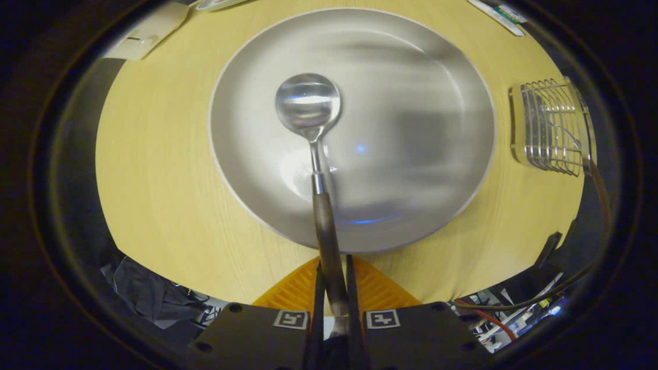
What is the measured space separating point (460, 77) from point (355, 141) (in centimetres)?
11.3

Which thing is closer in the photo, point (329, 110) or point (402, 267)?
point (329, 110)

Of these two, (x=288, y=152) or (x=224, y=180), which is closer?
(x=224, y=180)

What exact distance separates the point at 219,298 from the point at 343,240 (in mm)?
222

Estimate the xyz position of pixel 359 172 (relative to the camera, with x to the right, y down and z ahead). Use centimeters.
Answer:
(2.2, -1.1, 13.8)

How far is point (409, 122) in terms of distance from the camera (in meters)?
0.130

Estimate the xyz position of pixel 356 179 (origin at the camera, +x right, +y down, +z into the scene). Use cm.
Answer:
(2.0, -0.5, 13.8)

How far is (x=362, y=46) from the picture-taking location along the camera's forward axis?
4.55 inches

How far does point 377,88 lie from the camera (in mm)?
126

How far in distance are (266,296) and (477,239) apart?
20.0cm

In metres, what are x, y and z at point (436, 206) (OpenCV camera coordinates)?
(0.078, 0.017, 0.123)

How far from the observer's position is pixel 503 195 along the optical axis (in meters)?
0.140

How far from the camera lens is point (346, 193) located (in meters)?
0.139

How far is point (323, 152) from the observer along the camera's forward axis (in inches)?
5.38

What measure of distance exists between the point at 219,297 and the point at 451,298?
30.7 centimetres

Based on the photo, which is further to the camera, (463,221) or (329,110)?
(463,221)

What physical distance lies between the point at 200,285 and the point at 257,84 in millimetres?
285

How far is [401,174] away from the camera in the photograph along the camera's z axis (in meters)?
0.136

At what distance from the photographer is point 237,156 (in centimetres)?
12.5

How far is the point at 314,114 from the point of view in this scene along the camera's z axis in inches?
4.91

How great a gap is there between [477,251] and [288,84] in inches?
10.00
